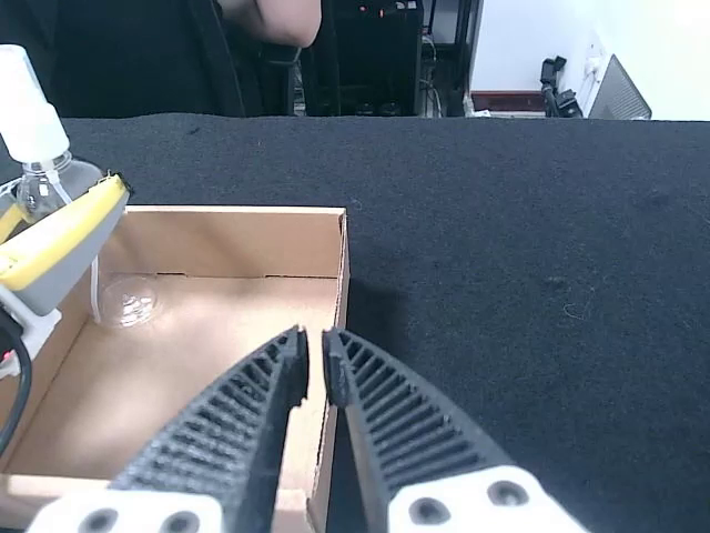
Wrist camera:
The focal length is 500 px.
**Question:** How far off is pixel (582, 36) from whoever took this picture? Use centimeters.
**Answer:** 128.2 cm

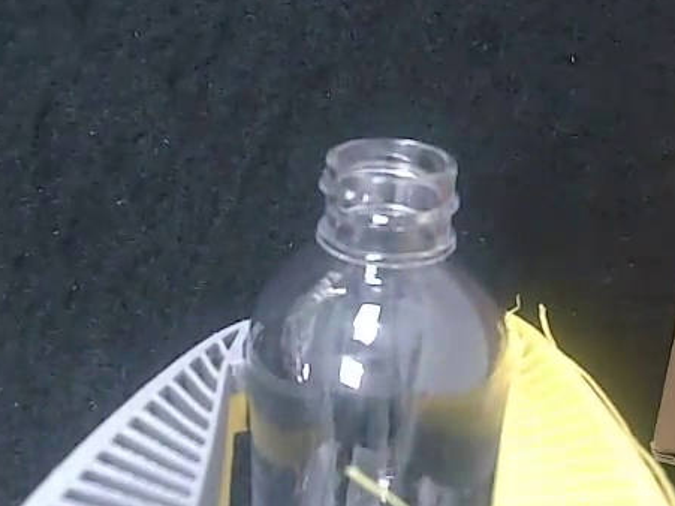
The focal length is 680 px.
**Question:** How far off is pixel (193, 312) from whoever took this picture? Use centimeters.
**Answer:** 17.0 cm

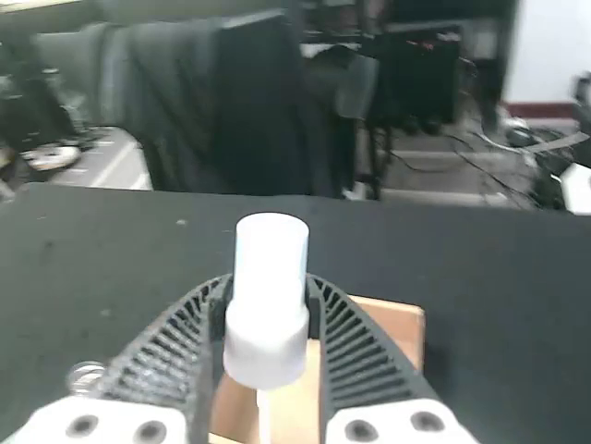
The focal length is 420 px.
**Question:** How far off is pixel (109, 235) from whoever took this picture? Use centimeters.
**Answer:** 59.4 cm

